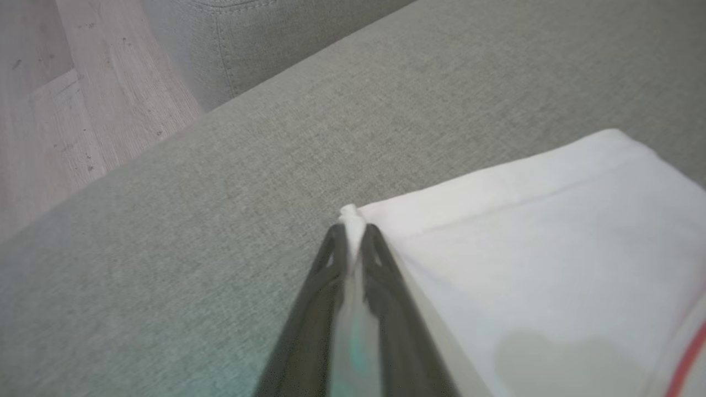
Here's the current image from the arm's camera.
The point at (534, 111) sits 5 inches from the camera.
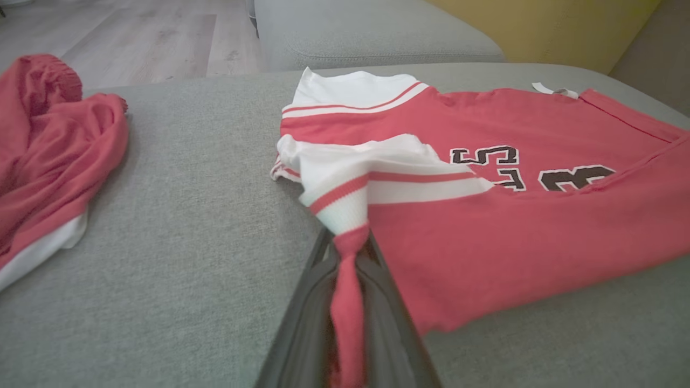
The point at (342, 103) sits 10 inches from the camera.
